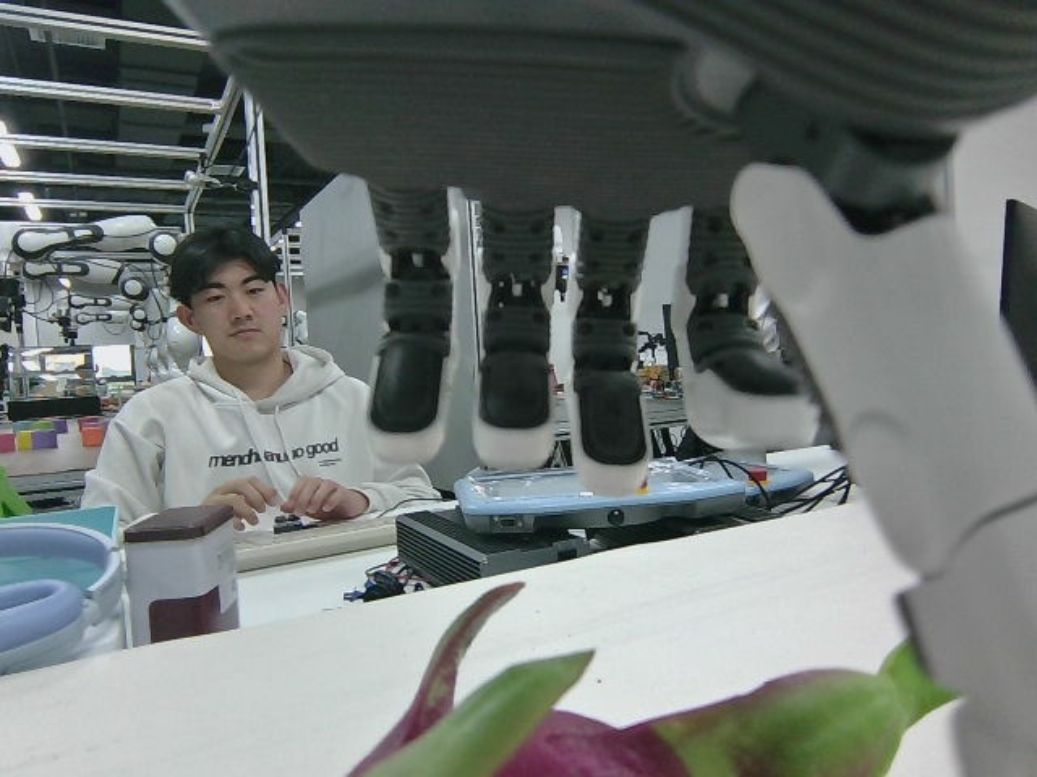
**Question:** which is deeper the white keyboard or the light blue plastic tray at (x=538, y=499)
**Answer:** the white keyboard

